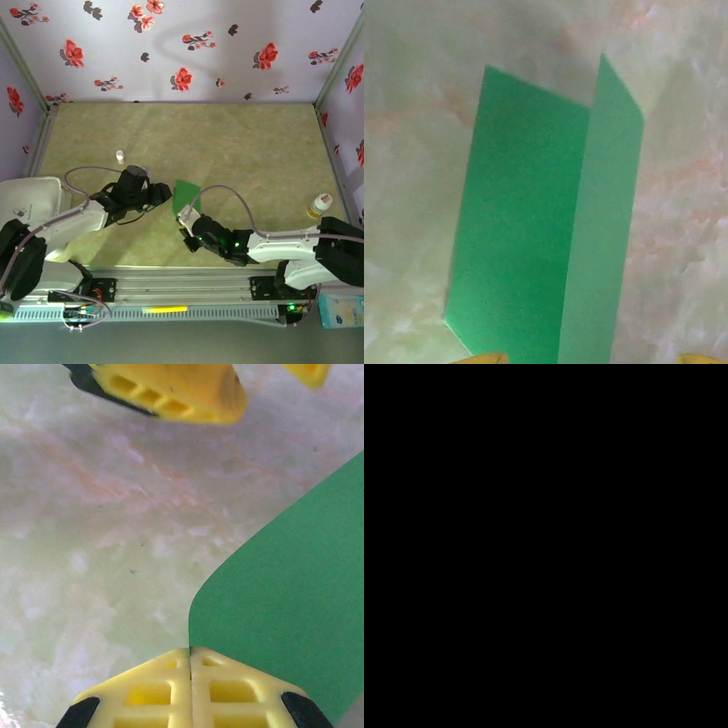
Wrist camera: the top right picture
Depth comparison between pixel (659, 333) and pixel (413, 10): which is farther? pixel (659, 333)
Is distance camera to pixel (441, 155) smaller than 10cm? nope
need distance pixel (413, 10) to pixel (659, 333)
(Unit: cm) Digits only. 21.5
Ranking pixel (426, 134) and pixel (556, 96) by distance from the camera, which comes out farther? pixel (556, 96)
